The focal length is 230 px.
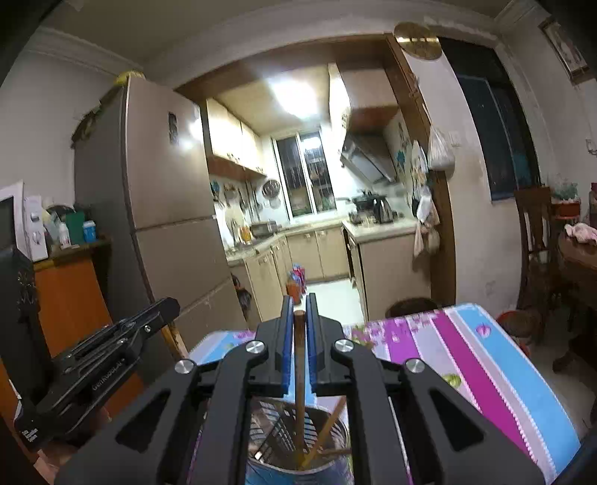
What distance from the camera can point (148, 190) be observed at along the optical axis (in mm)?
720

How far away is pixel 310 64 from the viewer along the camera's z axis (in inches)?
49.46

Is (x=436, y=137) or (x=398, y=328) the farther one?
(x=436, y=137)

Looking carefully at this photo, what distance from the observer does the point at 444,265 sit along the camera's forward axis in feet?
4.139

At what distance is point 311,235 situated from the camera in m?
3.004

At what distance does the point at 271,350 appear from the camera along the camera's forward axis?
81 mm

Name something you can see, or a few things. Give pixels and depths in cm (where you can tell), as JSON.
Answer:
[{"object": "orange cabinet", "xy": [70, 299]}, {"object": "lighter chopstick", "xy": [325, 432]}, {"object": "tall fridge", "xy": [160, 209], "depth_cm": 78.1}]

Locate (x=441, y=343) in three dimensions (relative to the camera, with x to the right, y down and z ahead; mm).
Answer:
(291, 199, 376)

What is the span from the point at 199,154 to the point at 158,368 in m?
1.095

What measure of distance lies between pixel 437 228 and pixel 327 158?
2.448m

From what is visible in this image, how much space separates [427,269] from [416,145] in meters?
0.867

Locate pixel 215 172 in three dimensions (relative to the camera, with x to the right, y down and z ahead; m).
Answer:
(-0.918, -0.805, 2.271)

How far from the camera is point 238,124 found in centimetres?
241.1

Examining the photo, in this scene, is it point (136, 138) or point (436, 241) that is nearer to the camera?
point (136, 138)

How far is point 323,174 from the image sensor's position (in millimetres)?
3389

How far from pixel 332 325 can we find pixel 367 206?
203.9cm

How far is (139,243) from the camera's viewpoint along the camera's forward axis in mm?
661

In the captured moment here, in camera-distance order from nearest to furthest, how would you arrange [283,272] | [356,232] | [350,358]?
[350,358] < [356,232] < [283,272]
